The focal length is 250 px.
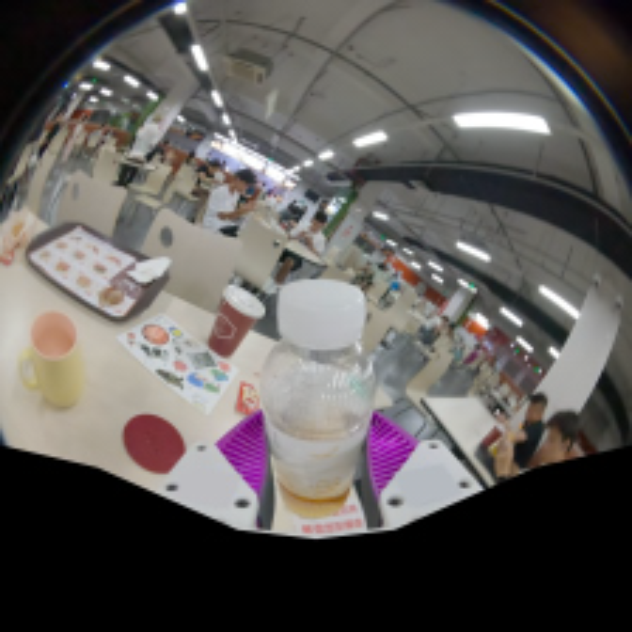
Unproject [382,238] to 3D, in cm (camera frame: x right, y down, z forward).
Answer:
(226.1, -263.7, 799.1)

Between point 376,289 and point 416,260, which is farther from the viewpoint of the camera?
point 416,260

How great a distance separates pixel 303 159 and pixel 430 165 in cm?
465.3

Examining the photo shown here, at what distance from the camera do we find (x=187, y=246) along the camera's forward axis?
2.392 ft

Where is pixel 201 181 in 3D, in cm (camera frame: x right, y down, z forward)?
(-203.2, -236.1, 355.6)

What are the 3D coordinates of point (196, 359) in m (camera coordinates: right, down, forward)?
(-0.226, 0.084, 0.421)

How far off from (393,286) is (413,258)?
9.136ft

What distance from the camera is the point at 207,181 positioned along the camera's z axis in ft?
11.780

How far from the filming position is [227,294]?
43.8 centimetres

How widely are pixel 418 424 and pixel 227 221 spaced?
3068 mm

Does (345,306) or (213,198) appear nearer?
(345,306)

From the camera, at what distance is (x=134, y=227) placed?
2.405 metres

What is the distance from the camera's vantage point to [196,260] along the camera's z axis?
2.485ft

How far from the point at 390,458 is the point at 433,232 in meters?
7.859

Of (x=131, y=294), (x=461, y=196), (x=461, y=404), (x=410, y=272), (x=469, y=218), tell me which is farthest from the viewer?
(x=410, y=272)

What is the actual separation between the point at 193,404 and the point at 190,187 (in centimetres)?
397.5

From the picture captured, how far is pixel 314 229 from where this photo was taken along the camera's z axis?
309.4 centimetres

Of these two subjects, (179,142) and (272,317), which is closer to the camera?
(272,317)

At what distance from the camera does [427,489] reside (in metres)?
0.064

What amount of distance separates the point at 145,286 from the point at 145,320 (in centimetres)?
11.5

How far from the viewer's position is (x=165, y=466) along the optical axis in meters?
0.215

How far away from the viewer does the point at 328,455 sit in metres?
0.100

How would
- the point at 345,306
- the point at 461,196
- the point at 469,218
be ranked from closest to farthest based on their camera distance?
the point at 345,306
the point at 461,196
the point at 469,218
